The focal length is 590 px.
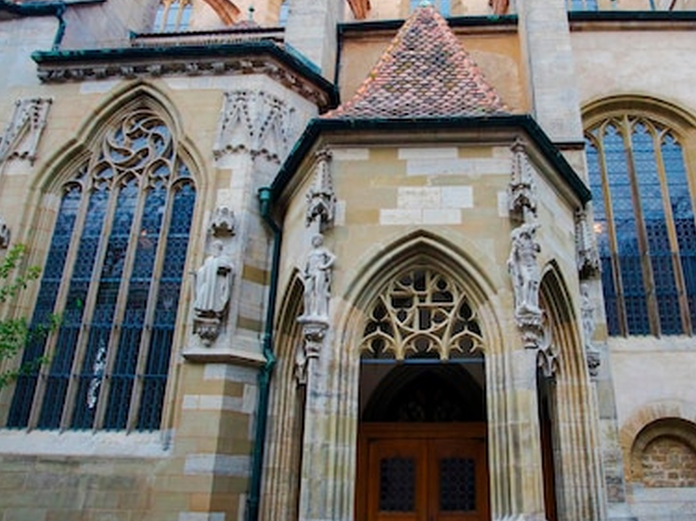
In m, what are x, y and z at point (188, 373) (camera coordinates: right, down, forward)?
(-1.95, 1.40, 7.73)

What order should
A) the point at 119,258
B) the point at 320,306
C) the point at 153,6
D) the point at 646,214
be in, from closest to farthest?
the point at 320,306
the point at 119,258
the point at 646,214
the point at 153,6

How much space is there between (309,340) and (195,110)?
4.74 metres

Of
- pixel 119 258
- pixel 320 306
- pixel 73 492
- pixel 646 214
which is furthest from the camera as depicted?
pixel 646 214

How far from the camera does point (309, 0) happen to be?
37.7 feet

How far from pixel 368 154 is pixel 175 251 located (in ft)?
11.1

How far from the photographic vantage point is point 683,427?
29.9 ft

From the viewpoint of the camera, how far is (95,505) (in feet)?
24.5

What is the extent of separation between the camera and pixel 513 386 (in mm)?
5944

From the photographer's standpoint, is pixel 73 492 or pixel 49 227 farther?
pixel 49 227

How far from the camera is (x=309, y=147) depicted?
25.2 ft

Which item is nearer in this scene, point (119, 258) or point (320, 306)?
point (320, 306)

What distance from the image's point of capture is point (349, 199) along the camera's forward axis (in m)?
7.04

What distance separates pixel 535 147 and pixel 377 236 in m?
2.42

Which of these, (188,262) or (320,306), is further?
(188,262)

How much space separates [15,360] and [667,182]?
11422mm

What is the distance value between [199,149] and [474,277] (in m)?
4.81

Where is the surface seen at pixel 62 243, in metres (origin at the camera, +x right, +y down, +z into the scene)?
(-4.14, -0.26, 9.29)

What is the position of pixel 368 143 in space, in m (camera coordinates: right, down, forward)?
(0.28, -1.46, 7.29)

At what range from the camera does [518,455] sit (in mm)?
5748

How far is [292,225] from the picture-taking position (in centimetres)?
806

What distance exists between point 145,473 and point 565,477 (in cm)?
507

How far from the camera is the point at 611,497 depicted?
759 cm
